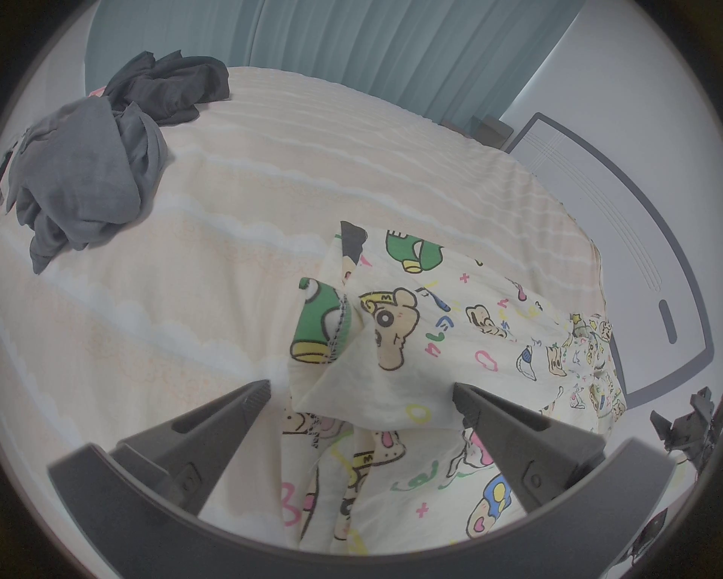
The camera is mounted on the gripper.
**Question:** Guess how far the point at (369, 193) is from the lens. Answer in millimeters.
**Answer:** The point at (369, 193) sits 177 millimetres from the camera.

**Question:** Guess how far the point at (287, 233) is from the lens. Answer in millimeters.
**Answer:** The point at (287, 233) sits 119 millimetres from the camera.

**Question:** Guess how far the point at (405, 254) is from the lens. Answer in millimeters.
**Answer:** The point at (405, 254) sits 133 millimetres from the camera.

